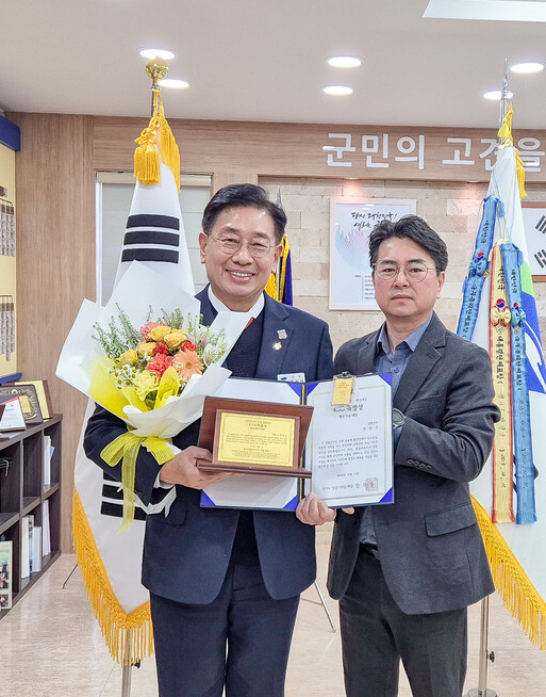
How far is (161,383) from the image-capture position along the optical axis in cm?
154

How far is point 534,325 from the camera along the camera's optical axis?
265 centimetres

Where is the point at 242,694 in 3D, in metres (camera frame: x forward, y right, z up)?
(1.74, -0.07, -0.78)

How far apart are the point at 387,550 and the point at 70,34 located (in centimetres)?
252

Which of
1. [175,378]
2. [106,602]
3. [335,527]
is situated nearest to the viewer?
[175,378]

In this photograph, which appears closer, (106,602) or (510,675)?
(106,602)

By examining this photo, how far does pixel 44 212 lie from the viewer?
4.73 meters

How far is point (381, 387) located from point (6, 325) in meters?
3.38

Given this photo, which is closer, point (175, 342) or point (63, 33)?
point (175, 342)

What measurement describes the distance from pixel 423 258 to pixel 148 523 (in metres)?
0.91

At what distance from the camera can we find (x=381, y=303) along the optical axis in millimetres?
1905

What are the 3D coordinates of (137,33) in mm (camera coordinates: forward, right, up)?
(3178, -559, 1301)

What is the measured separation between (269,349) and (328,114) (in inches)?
124

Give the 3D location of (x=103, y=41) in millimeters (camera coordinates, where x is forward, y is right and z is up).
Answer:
(3265, -718, 1304)

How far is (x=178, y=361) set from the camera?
1532 mm

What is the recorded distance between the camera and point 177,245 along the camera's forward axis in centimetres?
263

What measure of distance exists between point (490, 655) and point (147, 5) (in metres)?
2.71

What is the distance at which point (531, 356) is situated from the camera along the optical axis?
8.62 ft

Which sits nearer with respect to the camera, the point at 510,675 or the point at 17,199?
the point at 510,675

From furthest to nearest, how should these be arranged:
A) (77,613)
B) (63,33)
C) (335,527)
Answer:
(77,613) → (63,33) → (335,527)

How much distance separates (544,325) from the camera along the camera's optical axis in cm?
507

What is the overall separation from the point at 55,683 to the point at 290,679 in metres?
0.94

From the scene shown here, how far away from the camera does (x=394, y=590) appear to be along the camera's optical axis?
1.77 m
